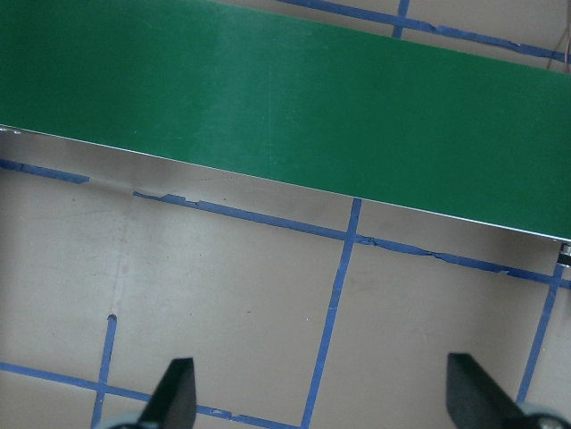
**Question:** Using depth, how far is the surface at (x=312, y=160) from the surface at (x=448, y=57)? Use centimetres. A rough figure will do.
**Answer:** ~15 centimetres

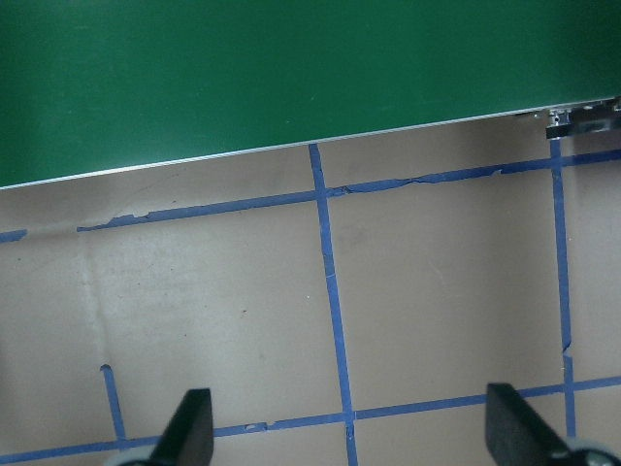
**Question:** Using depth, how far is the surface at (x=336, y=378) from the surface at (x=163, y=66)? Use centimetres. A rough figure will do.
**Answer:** ~34 centimetres

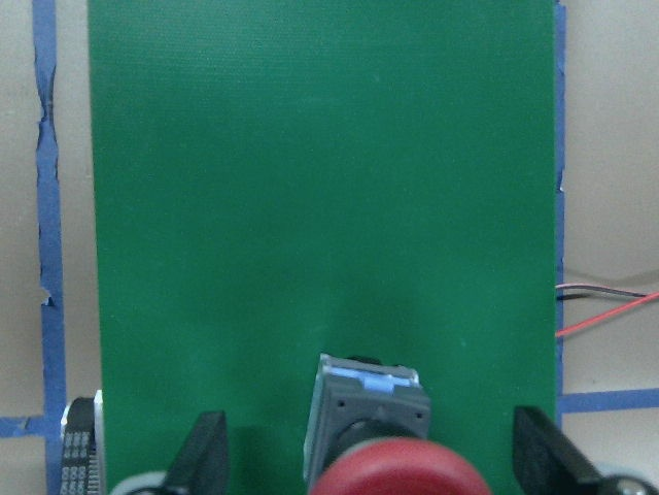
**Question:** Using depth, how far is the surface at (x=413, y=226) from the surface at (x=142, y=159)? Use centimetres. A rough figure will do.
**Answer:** ~9 centimetres

